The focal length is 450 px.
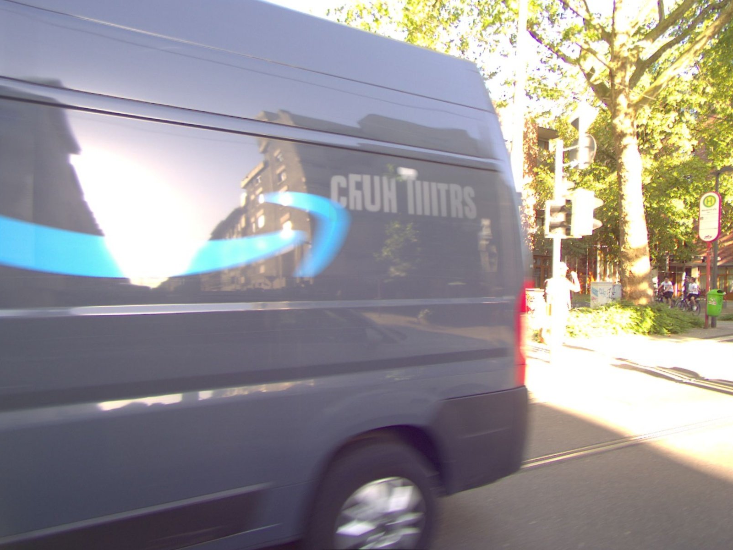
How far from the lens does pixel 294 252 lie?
1827 millimetres

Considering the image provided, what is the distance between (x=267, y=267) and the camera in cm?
179

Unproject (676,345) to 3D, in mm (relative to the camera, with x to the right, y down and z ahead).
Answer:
(6564, 1442, 9403)

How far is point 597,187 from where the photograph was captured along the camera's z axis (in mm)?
28592

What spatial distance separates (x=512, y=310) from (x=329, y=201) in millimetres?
1178

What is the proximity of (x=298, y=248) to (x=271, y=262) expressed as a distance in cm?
12

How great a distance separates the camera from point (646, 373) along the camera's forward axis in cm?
729

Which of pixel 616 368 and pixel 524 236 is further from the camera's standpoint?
pixel 616 368

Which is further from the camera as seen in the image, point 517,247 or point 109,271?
point 517,247

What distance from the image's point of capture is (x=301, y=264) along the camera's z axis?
6.05 feet

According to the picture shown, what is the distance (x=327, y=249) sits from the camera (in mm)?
1901

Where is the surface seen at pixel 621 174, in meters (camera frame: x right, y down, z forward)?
(7.20, -2.72, 12.59)

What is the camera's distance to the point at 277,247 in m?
1.81

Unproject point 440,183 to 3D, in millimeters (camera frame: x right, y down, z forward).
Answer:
(364, -430, 2196)

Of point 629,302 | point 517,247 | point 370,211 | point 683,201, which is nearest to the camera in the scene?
point 370,211

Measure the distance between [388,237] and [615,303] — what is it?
40.8ft

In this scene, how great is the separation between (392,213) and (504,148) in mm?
848

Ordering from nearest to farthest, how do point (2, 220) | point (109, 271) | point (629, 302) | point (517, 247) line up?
point (2, 220) → point (109, 271) → point (517, 247) → point (629, 302)

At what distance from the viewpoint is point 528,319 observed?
2492 millimetres

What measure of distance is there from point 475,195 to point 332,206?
2.69 feet

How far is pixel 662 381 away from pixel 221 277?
7369mm

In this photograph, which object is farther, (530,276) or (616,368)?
(616,368)

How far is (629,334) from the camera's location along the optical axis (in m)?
11.1
